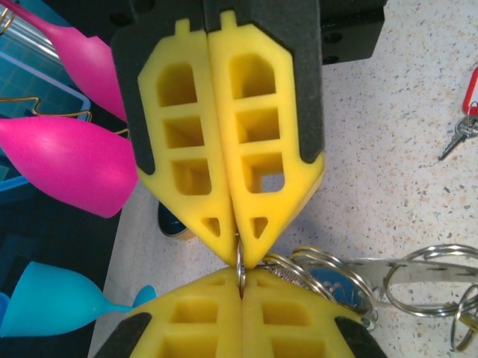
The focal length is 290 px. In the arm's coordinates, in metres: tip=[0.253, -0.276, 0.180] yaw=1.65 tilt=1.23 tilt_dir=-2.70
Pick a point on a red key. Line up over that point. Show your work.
Red key: at (472, 93)
Where the gripper would land: (426, 333)
Error right in the picture ~ 0.087 m
Error up in the picture ~ 0.156 m
Picture right, in the arm's axes = (cos(yaw), sin(yaw)) = (cos(1.65), sin(1.65)) = (-0.079, 0.997)
Picture up, in the arm's axes = (-sin(yaw), cos(yaw)) = (-0.997, -0.079)
Move = error right * picture right + error up * picture up = 0.087 * (-0.079, 0.997) + 0.156 * (-0.997, -0.079) = (-0.162, 0.074) m
New position = tip + move = (0.253, -0.276) + (-0.162, 0.074) = (0.091, -0.202) m
Distance to move = sqrt((-0.162)**2 + 0.074**2) = 0.178 m
Lined up before the move (within 0.02 m)? 0.178 >= 0.02, so no
